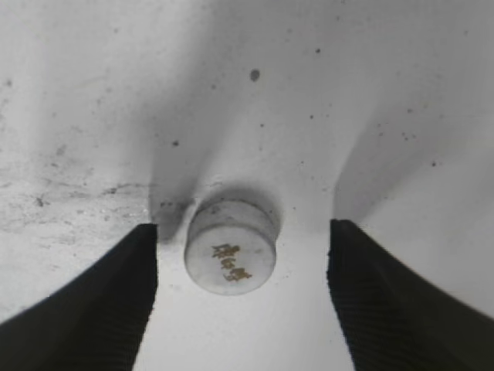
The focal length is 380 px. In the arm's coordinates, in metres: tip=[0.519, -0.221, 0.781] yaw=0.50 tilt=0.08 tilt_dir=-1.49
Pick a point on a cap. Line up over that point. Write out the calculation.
Cap: pixel (230, 247)
Spot straight below the gripper: (245, 250)
Error right in the picture ≈ -0.004 m
Error up in the picture ≈ 0.007 m
Picture right, in the arm's axes = (cos(yaw), sin(yaw)) = (cos(0.50), sin(0.50)) = (0.878, 0.479)
Picture up, in the arm's axes = (-sin(yaw), cos(yaw)) = (-0.479, 0.878)
Move = error right × picture right + error up × picture up = -0.004 × (0.878, 0.479) + 0.007 × (-0.479, 0.878) = (-0.007, 0.004) m
Goal = tip + move = (0.519, -0.221) + (-0.007, 0.004) = (0.512, -0.217) m
Distance to move = √((-0.007)² + 0.004²) = 0.008 m
Already lined up (within 0.02 m)? 0.008 < 0.02, so yes
